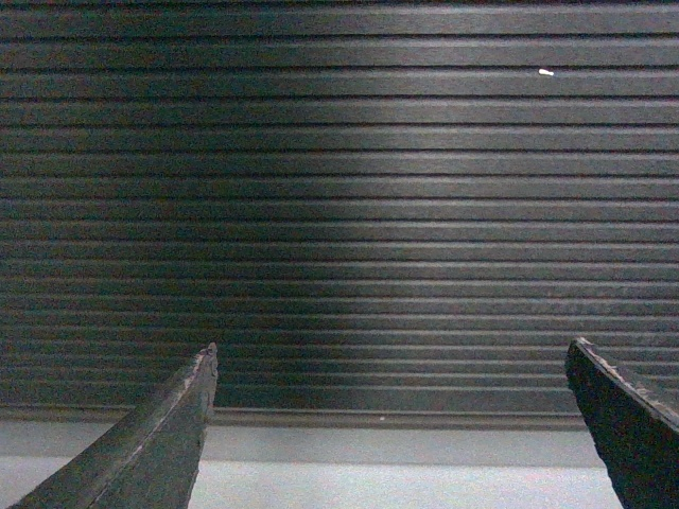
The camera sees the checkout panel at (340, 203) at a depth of 39.9 cm.
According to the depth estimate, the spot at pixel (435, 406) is 51.2 cm from the camera.
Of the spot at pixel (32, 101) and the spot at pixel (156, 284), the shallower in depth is the spot at pixel (32, 101).
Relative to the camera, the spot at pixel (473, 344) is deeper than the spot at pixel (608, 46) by 14.9 cm.
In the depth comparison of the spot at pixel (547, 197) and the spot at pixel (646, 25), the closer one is the spot at pixel (646, 25).
